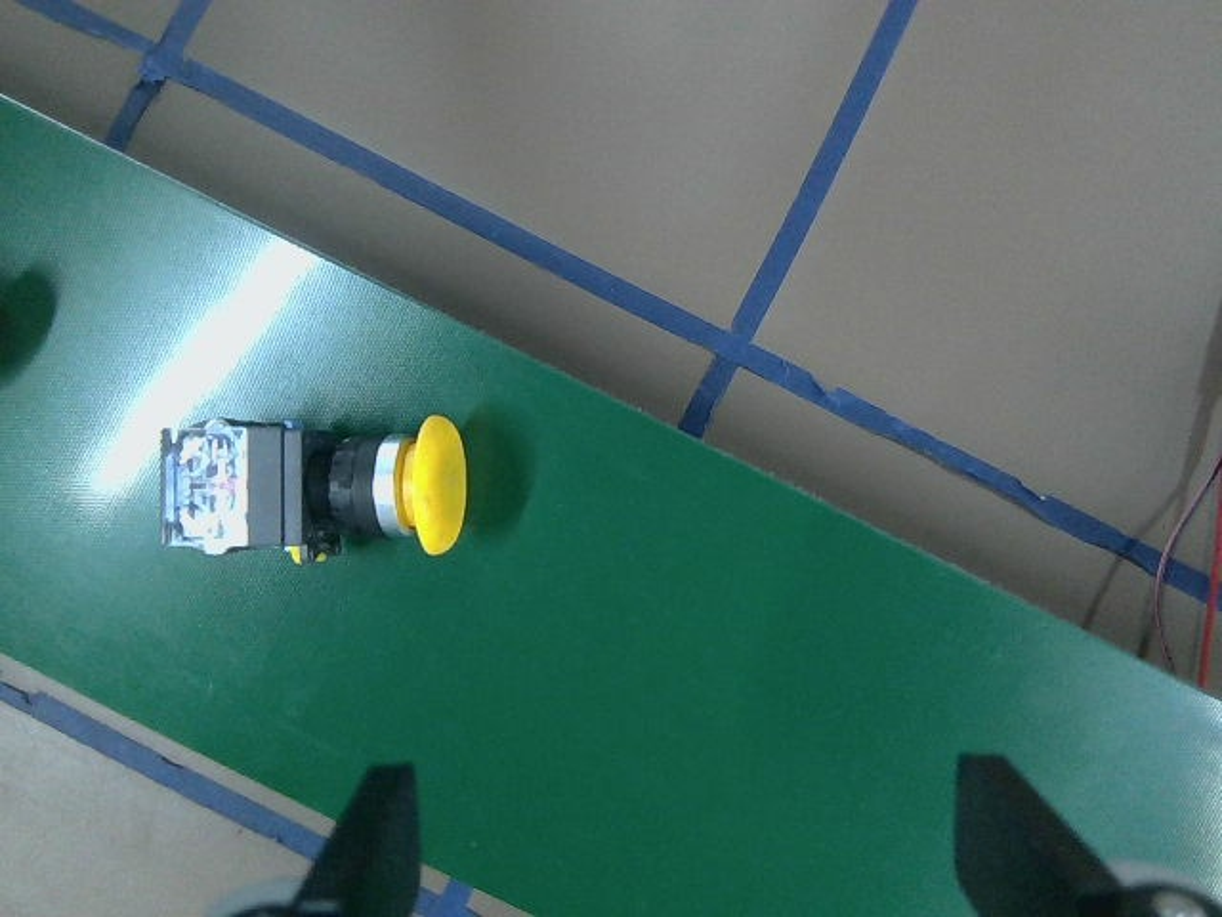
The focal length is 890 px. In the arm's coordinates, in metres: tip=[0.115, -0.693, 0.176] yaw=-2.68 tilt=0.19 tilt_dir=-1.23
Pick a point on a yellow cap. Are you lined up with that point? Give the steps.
Yellow cap: pixel (430, 469)
Going straight down, the gripper lands at: (648, 677)
Error right in the picture ≈ -0.060 m
Error up in the picture ≈ 0.062 m
Picture right, in the arm's axes = (cos(yaw), sin(yaw)) = (cos(-2.68), sin(-2.68)) = (-0.895, -0.445)
Picture up, in the arm's axes = (-sin(yaw), cos(yaw)) = (0.445, -0.895)
Move = error right × picture right + error up × picture up = -0.060 × (-0.895, -0.445) + 0.062 × (0.445, -0.895) = (0.081, -0.029) m
Goal = tip + move = (0.115, -0.693) + (0.081, -0.029) = (0.196, -0.722) m
Length of the move = √(0.081² + (-0.029)²) = 0.086 m
Lined up (within 0.02 m)? 0.086 ≥ 0.02, so no
